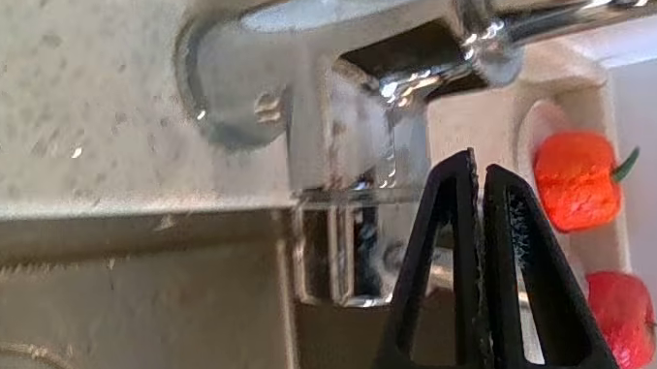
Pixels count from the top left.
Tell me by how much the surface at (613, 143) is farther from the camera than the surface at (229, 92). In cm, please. The camera's distance to the surface at (613, 143) is greater than its distance to the surface at (229, 92) by 27.5 centimeters.
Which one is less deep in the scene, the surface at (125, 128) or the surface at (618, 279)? Weighing the surface at (125, 128) against the surface at (618, 279) for camera distance, the nearer is the surface at (125, 128).
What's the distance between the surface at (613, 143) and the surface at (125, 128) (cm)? Taking depth into account, the surface at (613, 143) and the surface at (125, 128) are 43.3 centimeters apart.
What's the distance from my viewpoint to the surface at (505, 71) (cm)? The surface at (505, 71) lies at roughly 19.6 centimeters from the camera.
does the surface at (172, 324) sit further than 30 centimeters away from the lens Yep
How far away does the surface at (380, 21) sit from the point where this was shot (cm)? The surface at (380, 21) is at a depth of 20.9 centimeters.
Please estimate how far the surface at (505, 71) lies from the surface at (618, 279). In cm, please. The surface at (618, 279) lies at a distance from the surface at (505, 71) of about 32.1 centimeters.
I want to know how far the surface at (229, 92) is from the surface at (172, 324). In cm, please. The surface at (229, 92) and the surface at (172, 324) sit about 28.0 centimeters from each other.
